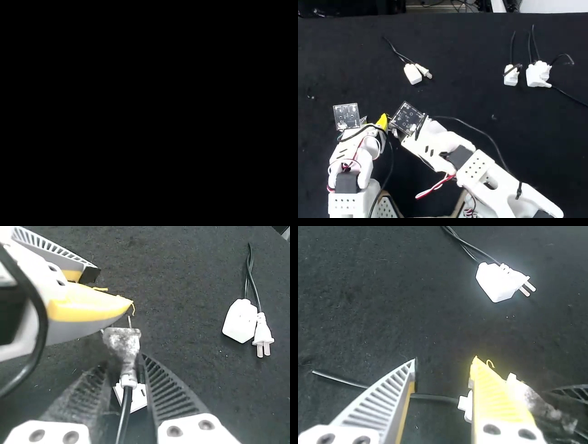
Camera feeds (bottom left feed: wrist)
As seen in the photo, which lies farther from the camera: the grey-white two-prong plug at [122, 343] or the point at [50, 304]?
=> The grey-white two-prong plug at [122, 343]
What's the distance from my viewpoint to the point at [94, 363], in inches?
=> 8 in
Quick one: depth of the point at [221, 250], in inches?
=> 12 in
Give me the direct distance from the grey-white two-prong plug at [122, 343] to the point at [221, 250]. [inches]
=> 11 in
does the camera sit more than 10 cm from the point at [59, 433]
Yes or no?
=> No
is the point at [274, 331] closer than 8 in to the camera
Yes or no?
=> No
